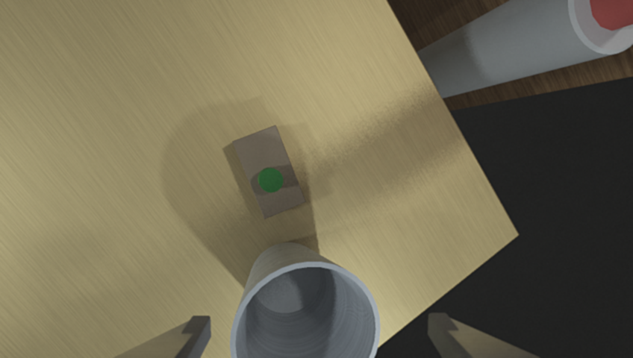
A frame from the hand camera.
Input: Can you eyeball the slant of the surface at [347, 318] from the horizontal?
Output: around 82 deg
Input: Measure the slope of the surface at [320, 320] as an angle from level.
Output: around 82 deg
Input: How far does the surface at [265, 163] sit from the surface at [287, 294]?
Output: around 111 millimetres
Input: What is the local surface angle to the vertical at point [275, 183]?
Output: around 90 deg
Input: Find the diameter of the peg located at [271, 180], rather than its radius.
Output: around 17 millimetres
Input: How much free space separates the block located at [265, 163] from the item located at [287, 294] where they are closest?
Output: around 24 millimetres
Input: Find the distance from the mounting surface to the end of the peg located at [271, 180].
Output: around 16 millimetres
